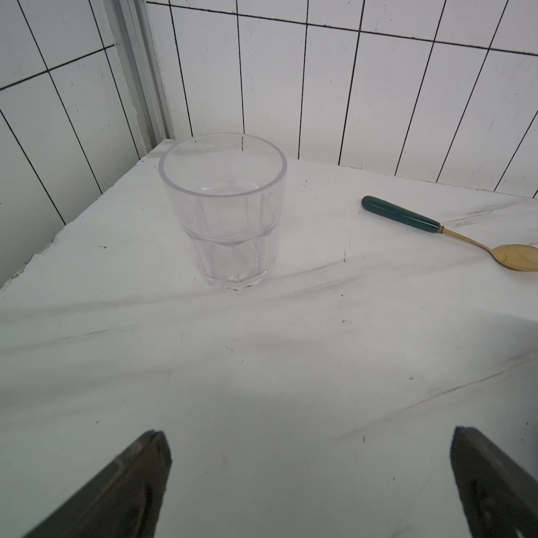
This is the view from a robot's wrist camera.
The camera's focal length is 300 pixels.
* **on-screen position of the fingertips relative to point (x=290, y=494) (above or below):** above
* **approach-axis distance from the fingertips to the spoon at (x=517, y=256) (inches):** 7.9
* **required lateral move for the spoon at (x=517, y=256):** right
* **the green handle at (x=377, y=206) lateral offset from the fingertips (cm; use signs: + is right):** 8.4
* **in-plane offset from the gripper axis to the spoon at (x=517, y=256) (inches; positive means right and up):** (8.2, -1.2)
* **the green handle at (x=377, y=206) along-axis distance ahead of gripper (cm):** 26.0
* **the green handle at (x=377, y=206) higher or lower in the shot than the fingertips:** higher
